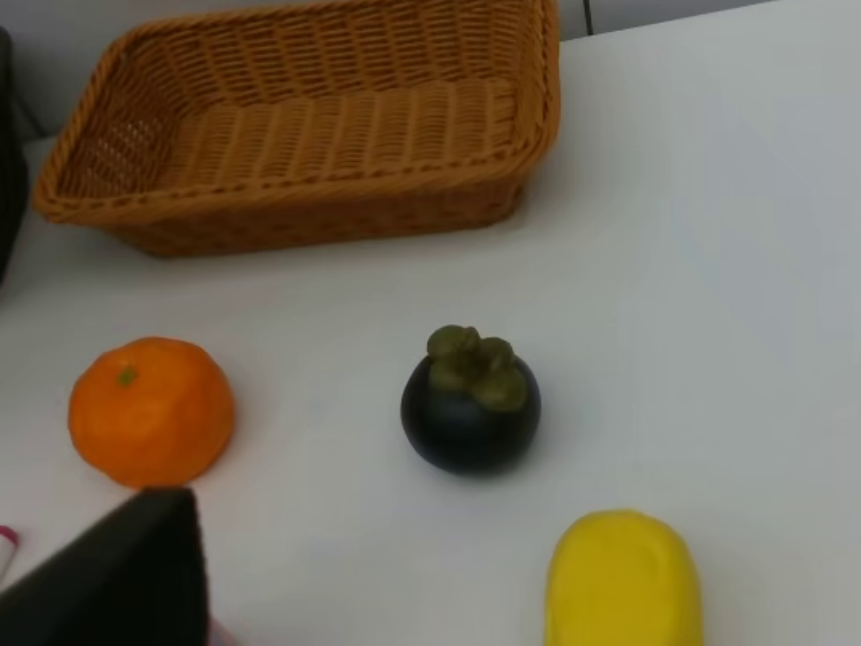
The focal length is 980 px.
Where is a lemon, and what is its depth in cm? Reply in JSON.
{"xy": [625, 588], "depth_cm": 33.3}
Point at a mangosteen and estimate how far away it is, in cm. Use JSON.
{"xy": [469, 404], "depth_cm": 41.0}
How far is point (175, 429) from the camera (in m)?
0.44
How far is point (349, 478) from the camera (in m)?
0.45
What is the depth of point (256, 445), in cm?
47.3
